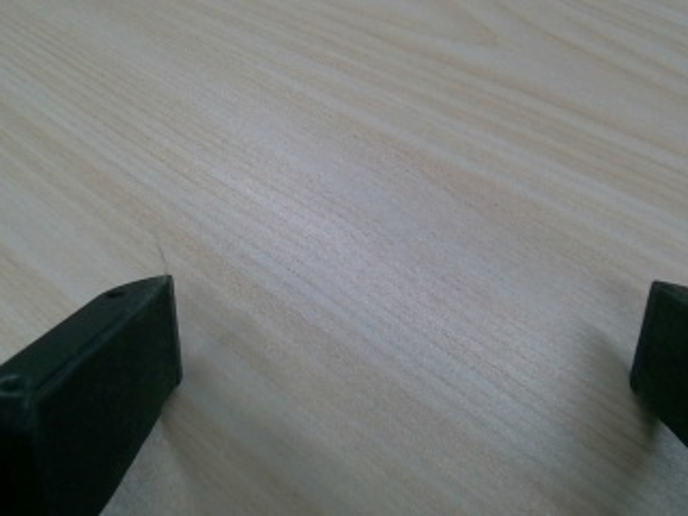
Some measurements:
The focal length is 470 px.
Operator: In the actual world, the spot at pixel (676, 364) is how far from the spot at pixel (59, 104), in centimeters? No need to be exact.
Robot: 16 centimeters or so.
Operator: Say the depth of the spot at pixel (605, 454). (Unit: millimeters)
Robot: That's 90 millimeters.
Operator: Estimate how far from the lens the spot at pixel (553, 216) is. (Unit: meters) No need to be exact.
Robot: I'd estimate 0.11 meters.
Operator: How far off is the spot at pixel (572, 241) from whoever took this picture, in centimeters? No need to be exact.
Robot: 11 centimeters from the camera.
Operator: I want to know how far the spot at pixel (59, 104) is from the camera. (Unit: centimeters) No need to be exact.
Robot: It's about 14 centimeters away.
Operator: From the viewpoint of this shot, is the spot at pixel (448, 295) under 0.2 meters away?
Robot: Yes
